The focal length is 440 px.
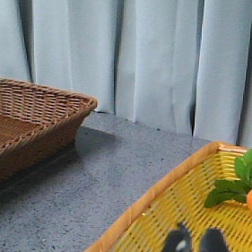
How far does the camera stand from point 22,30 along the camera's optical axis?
879 mm

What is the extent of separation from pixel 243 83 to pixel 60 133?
11.59 inches

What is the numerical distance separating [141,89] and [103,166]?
0.184 metres

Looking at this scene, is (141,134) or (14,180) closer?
(14,180)

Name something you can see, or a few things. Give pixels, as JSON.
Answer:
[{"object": "yellow basket", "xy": [158, 244]}]

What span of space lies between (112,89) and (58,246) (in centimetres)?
40.8

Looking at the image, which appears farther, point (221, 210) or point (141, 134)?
point (141, 134)

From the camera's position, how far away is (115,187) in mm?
581

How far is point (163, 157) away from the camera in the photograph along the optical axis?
2.191 ft

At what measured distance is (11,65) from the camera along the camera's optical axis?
0.910m

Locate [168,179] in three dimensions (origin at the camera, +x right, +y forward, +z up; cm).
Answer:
(4.6, 46.6, -5.7)

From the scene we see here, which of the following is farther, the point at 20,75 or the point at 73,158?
the point at 20,75

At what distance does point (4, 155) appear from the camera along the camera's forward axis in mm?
533

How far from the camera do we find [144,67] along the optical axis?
0.741 meters

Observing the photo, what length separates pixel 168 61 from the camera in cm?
71.9

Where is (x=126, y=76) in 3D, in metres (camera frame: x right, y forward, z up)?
(0.001, 0.806, 0.089)

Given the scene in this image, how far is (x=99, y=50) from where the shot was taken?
804mm

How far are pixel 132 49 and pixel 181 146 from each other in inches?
7.85
